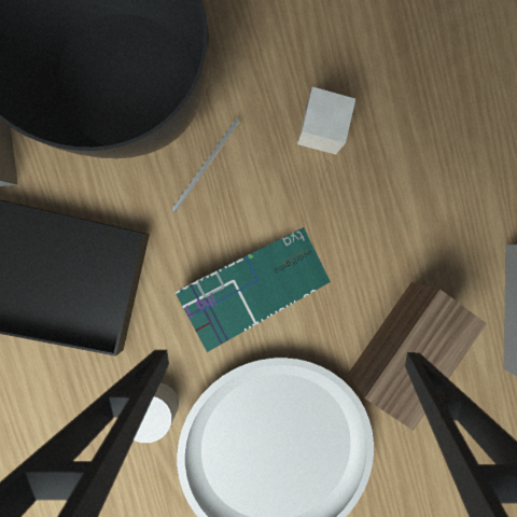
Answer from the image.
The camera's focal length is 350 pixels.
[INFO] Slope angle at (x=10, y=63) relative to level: 77°
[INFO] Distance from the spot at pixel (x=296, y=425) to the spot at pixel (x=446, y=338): 12 cm
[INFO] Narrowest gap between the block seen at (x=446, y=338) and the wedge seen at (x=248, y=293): 5 cm
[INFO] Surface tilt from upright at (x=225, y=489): 90°
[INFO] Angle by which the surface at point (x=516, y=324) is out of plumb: 0°
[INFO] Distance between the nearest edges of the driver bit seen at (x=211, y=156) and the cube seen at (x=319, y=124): 4 cm
